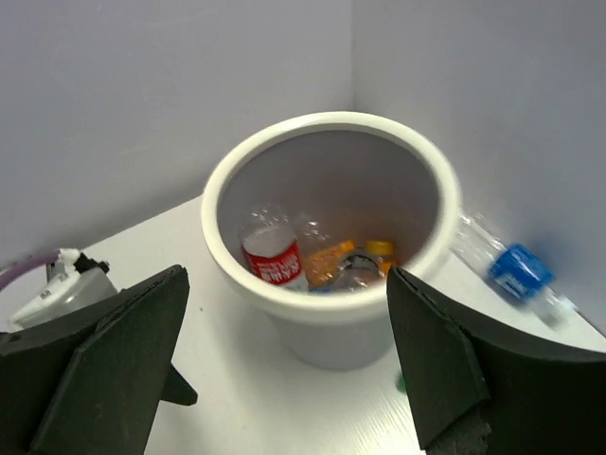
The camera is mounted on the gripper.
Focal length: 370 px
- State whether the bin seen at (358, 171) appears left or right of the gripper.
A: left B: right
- B
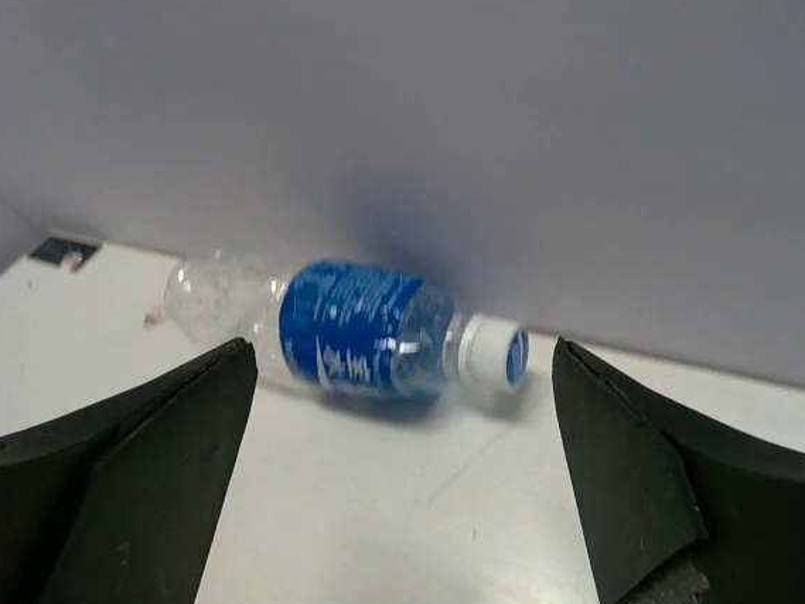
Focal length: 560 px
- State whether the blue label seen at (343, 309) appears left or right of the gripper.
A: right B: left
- B
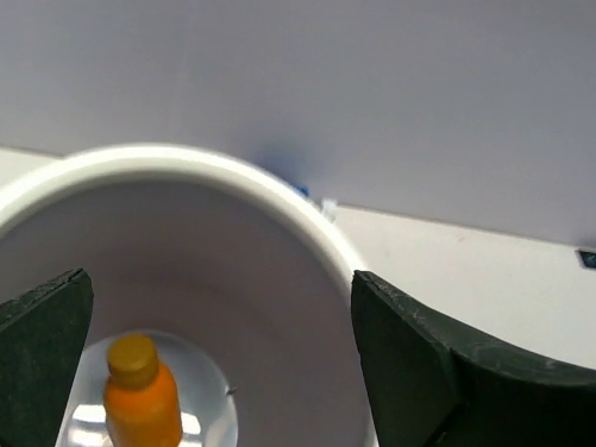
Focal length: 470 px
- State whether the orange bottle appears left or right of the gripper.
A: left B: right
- A
